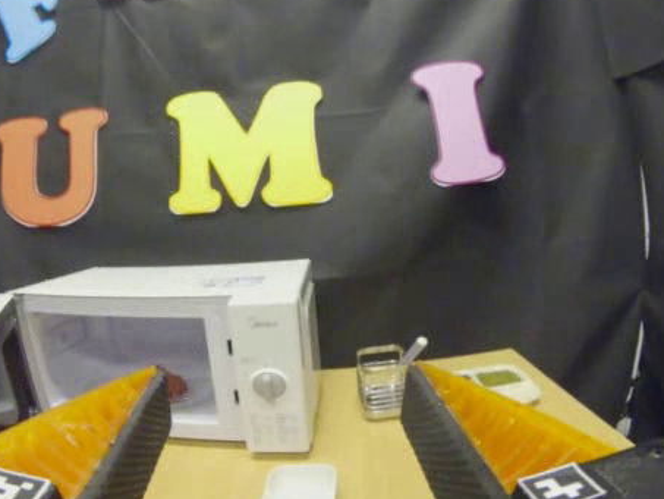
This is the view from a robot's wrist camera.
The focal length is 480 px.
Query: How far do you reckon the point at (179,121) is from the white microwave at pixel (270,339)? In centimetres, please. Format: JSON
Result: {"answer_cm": 68.0}
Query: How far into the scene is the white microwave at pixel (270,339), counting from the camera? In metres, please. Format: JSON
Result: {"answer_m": 0.547}
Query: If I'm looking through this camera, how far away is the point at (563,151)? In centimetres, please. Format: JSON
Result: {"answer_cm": 95.9}
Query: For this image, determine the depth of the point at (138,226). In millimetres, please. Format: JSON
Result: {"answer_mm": 991}
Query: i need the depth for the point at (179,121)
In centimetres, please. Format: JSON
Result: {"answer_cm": 98.1}
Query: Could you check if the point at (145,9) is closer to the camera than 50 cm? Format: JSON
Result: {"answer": false}
